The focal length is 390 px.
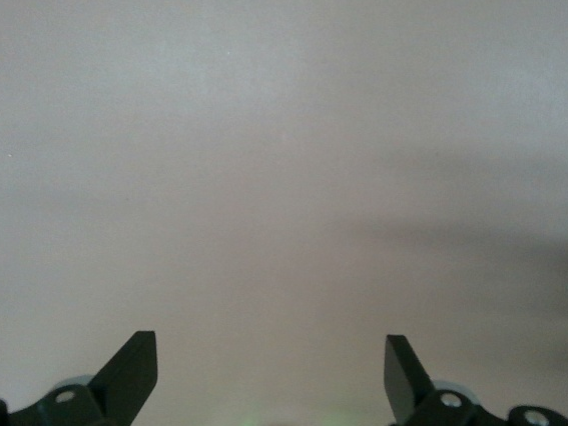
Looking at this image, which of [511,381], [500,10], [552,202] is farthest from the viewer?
[511,381]

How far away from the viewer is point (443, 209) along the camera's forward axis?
1.797ft

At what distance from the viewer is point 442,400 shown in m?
0.105

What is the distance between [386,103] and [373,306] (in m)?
0.305

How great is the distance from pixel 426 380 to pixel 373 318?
51.1 cm

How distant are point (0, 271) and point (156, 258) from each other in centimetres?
28.5

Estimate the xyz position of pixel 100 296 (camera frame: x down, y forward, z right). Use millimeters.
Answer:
(141, 661, -309)

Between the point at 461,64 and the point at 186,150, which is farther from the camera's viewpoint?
the point at 186,150

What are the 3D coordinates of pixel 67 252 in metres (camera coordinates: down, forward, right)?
(0.065, 0.647, -0.356)

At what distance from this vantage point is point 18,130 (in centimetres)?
60.2

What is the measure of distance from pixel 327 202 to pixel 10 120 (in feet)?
1.634

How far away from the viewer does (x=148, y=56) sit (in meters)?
0.547

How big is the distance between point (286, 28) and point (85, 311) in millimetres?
561

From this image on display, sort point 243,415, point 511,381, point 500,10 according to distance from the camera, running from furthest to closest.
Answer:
point 243,415
point 511,381
point 500,10

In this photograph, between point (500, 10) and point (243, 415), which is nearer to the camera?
point (500, 10)

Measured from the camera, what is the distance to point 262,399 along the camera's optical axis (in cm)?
67.3

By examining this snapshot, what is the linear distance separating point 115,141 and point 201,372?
409 mm

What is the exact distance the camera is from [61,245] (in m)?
0.645

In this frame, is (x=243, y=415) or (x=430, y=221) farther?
(x=243, y=415)

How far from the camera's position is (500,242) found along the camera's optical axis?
548 millimetres

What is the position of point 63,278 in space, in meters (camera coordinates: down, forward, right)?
(0.111, 0.661, -0.371)

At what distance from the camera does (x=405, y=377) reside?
0.122 metres

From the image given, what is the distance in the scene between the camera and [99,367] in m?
0.701
